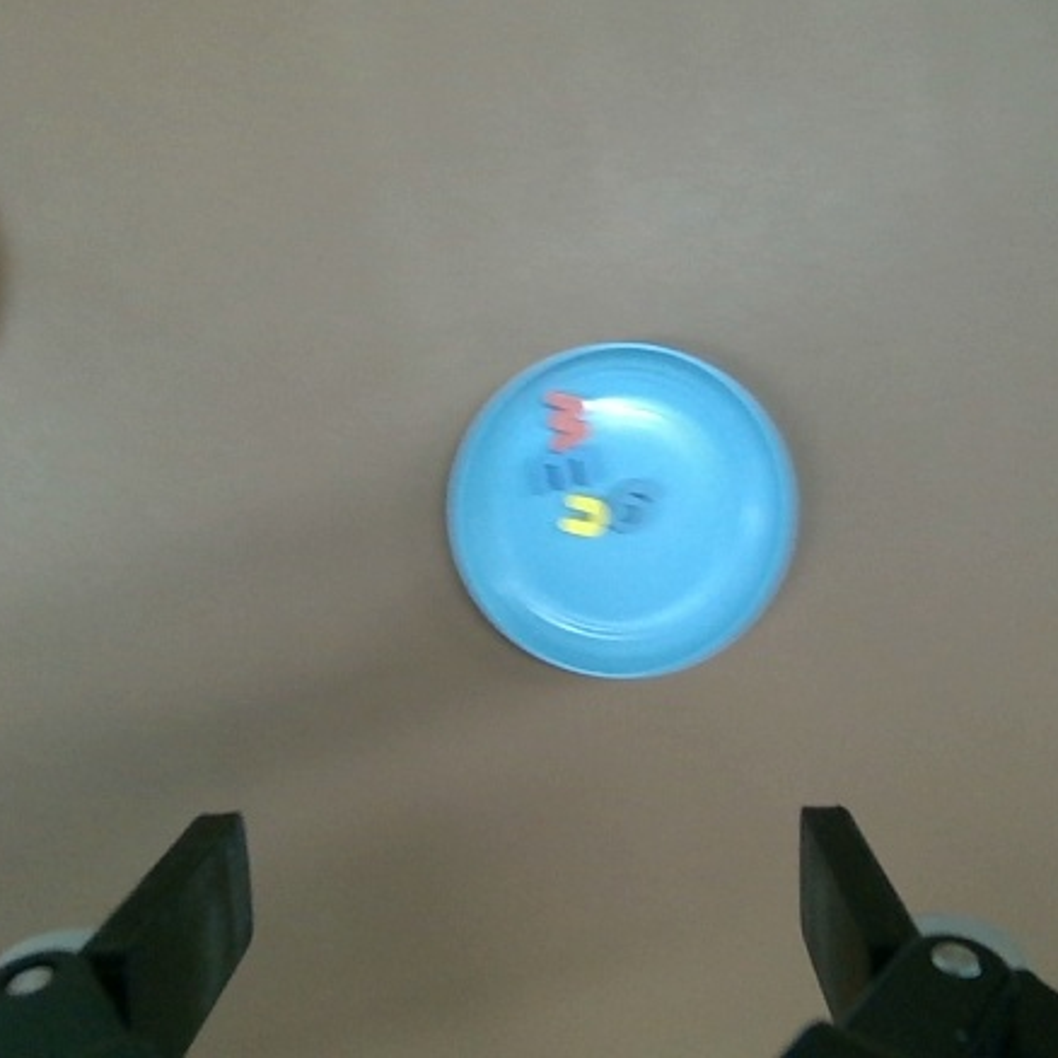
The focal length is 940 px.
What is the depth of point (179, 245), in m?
0.540
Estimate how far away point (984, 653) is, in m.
0.584
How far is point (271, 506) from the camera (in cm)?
56.2
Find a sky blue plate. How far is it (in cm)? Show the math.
Pixel: (624, 496)
Endpoints: (448, 510), (795, 510)
Size in the image = 795 - 448 = 347 px
Physical size: about 20.2 cm
Depth = focal length * physical size / size in the image = 940 * 20.2 / 347 = 54.7 cm
